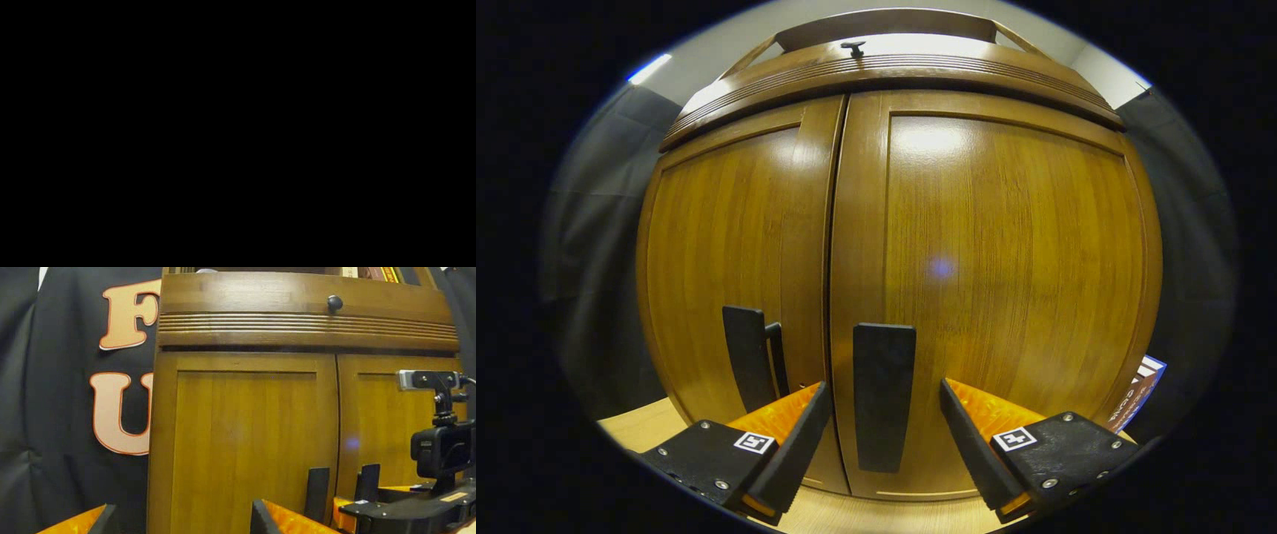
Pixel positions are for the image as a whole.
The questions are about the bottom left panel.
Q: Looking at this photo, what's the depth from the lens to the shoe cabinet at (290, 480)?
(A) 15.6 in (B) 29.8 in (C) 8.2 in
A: (A)
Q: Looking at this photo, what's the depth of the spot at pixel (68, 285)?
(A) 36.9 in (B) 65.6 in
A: (A)
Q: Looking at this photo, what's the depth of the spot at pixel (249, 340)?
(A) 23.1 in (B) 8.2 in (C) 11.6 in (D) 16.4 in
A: (D)
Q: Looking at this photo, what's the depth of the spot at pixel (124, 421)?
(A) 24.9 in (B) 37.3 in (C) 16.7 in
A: (B)
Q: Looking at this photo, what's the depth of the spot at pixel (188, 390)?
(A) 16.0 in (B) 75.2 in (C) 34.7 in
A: (A)
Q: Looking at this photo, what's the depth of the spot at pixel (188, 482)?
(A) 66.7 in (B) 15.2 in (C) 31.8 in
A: (B)
